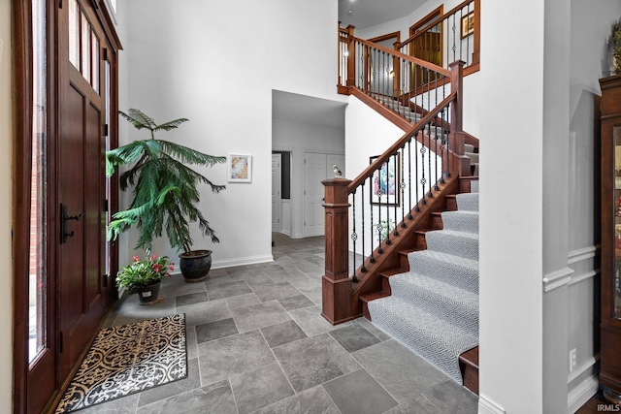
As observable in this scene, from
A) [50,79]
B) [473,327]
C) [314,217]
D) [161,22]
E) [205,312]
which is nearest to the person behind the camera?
[50,79]

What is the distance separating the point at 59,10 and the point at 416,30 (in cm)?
682

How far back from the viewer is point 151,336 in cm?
201

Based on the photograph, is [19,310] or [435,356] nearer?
[19,310]

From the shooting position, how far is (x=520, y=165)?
1.07 meters

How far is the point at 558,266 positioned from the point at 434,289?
3.32ft

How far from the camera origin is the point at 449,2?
5449mm

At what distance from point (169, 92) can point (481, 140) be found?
3805 mm

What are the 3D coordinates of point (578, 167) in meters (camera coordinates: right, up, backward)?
(1.38, 0.20, -1.36)

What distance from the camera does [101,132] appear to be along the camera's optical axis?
2.39 metres

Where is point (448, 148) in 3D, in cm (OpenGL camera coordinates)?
(170, 72, -326)

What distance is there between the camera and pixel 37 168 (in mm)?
1359

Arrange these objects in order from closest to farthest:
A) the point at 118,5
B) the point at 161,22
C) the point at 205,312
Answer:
the point at 205,312 → the point at 118,5 → the point at 161,22

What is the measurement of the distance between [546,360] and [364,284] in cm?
138

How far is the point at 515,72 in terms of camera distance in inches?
42.6

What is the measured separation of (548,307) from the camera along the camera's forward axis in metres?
1.06

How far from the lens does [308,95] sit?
4535mm

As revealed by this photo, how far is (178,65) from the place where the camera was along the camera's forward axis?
3.63 meters

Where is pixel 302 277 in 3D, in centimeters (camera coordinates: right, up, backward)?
(-11, -91, -341)

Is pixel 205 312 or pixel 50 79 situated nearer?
pixel 50 79

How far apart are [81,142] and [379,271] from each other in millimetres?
2591

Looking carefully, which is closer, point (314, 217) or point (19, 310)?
point (19, 310)

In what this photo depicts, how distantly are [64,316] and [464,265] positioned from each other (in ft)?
8.82
